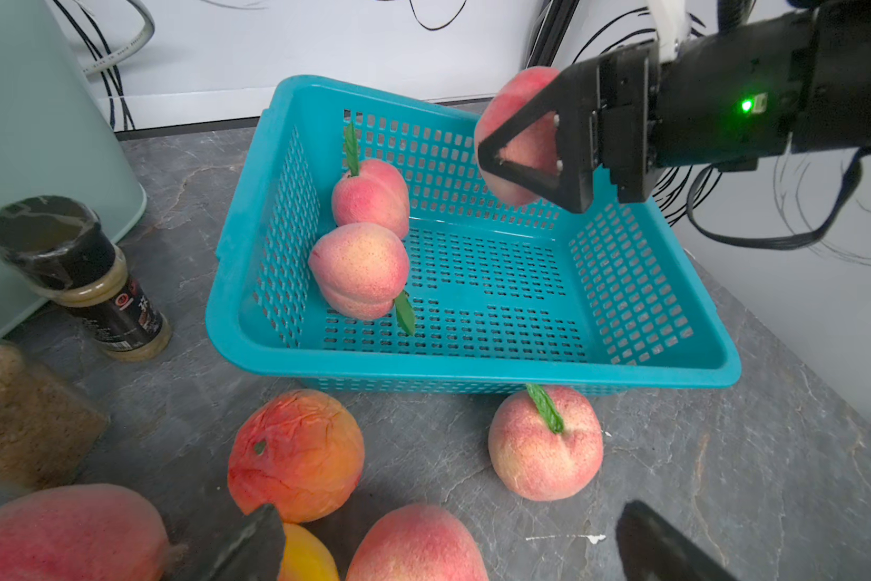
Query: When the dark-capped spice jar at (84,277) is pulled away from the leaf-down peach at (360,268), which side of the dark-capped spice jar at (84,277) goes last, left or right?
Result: right
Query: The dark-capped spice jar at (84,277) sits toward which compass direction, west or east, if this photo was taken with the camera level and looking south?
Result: east
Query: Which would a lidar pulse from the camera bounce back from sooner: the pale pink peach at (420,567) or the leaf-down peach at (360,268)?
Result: the pale pink peach
